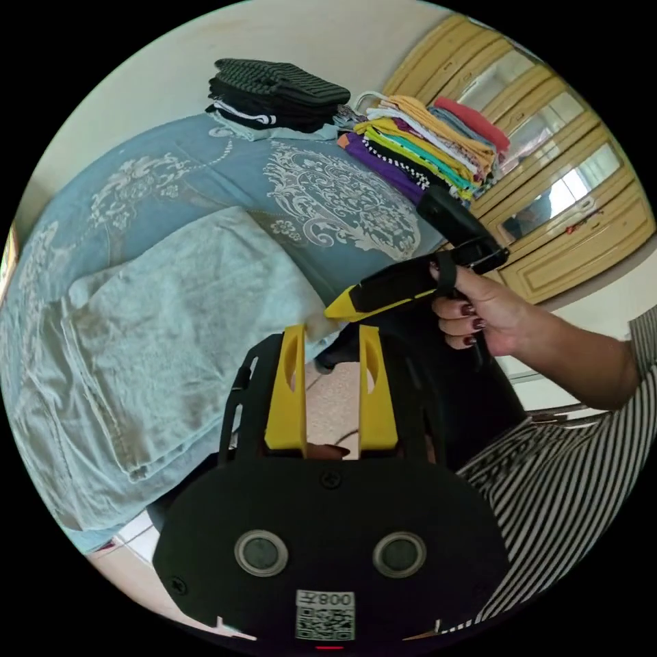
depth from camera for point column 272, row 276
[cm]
22.0
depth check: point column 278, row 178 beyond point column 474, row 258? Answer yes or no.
yes
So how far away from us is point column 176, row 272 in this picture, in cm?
18.9
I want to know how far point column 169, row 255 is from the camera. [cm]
18.8
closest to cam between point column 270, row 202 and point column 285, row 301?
point column 285, row 301
